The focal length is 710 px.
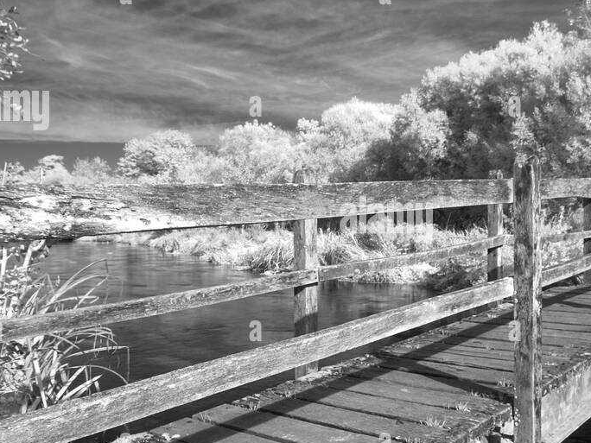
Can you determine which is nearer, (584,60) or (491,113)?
(584,60)

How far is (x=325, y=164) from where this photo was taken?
127ft

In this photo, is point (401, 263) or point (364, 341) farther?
point (401, 263)

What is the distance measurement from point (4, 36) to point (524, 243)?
644 centimetres

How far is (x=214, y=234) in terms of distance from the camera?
1313 inches

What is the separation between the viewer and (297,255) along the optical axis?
4793 mm

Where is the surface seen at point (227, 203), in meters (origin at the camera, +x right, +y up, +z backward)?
(-0.30, 0.08, -3.31)

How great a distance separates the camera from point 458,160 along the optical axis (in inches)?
1155

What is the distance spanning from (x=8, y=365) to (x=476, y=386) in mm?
4206

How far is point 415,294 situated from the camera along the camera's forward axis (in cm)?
1912

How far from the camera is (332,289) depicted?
813 inches

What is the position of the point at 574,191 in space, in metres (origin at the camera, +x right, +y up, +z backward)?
(2.80, 0.31, -6.92)

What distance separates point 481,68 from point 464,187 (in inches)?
1000

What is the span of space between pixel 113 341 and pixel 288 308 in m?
5.85

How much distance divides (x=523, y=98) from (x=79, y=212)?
2511cm

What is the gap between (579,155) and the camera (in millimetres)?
21985

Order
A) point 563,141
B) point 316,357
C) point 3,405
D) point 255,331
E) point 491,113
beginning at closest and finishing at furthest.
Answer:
point 316,357 → point 3,405 → point 255,331 → point 563,141 → point 491,113

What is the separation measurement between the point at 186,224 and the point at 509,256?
18344 millimetres

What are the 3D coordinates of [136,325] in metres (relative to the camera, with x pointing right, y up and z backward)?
(-3.14, -2.08, -14.64)

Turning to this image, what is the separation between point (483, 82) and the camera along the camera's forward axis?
28.3m

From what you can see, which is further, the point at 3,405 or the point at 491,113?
the point at 491,113

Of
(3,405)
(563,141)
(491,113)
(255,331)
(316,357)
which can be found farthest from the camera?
(491,113)

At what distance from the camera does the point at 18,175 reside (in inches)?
327
